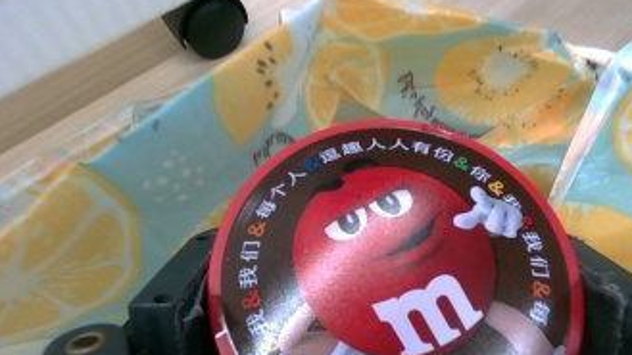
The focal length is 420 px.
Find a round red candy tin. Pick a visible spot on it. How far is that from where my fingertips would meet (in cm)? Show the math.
Where the fingertips would meet: pixel (379, 248), depth ≈ 11.4 cm
Round red candy tin: pixel (388, 288), depth ≈ 6.7 cm
Ahead = object depth - fingertip depth = 6.7 - 11.4 = -4.7 cm
Right of the fingertips ≈ -0.2 cm
Down from the fingertips ≈ 0.4 cm
Straight-line distance = √(ahead² + right² + down²) = √((-4.7)² + (-0.2)² + 0.4²) = 4.7 cm
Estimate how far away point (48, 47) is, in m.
0.15
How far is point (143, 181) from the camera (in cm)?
8.0
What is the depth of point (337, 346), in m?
0.06
